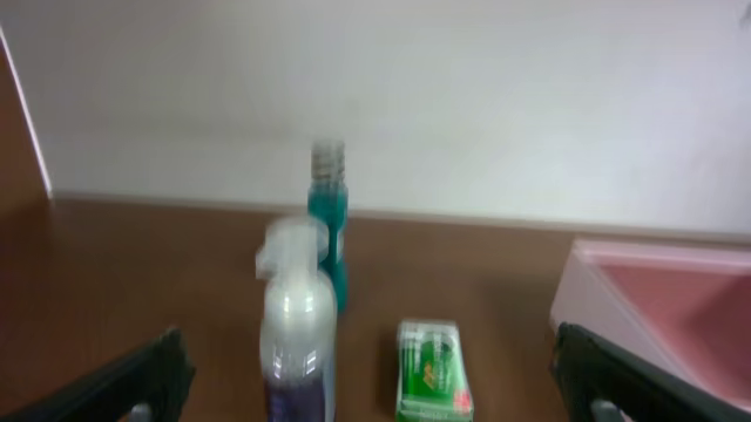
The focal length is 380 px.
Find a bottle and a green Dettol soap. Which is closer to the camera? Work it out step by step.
Bottle: at (298, 326), depth ≈ 20.7 cm
Green Dettol soap: at (434, 396), depth ≈ 28.3 cm
Compare the depths: 20.7 < 28.3
Closer to the camera: bottle
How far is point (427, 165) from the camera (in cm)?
62.3
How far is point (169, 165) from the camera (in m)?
0.64
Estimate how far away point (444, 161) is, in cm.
61.8
